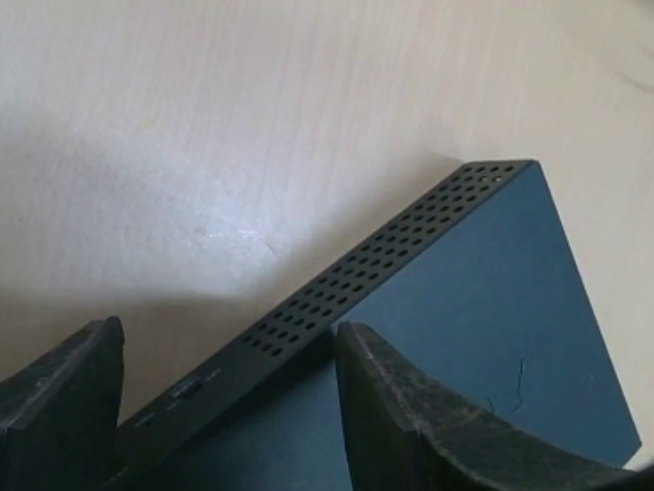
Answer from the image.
Am I right that the spot at pixel x=432, y=415 is closer to the camera than the spot at pixel x=111, y=378, or not?
A: No
B: Yes
Answer: B
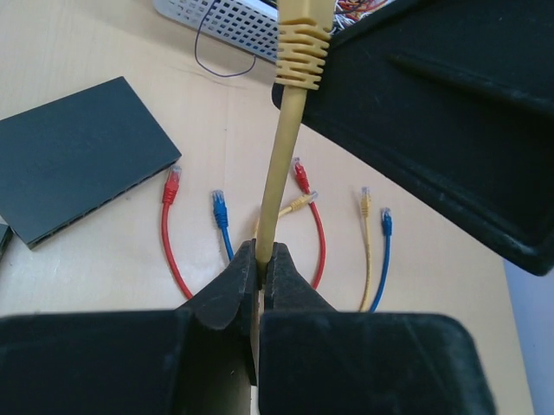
Am I right that the spot at pixel x=13, y=207 is closer to the camera than the spot at pixel x=201, y=12, or not?
A: Yes
B: No
Answer: A
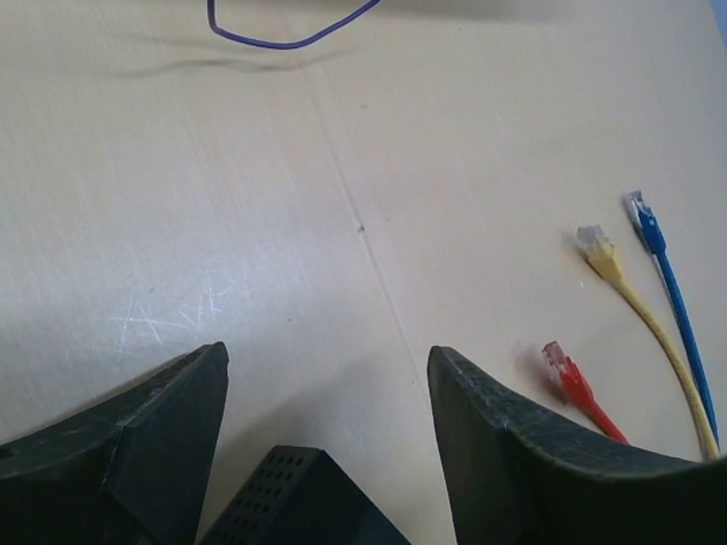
Am I right that the spot at pixel x=443, y=289 is closer to the camera than the spot at pixel x=614, y=28, or not?
A: Yes
B: No
Answer: A
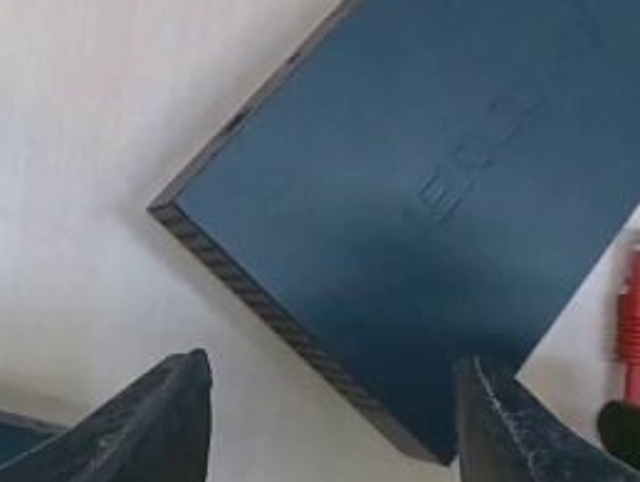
Am I right that the spot at pixel x=127, y=401 is closer to the camera than the spot at pixel x=611, y=80, or not?
A: Yes
B: No
Answer: A
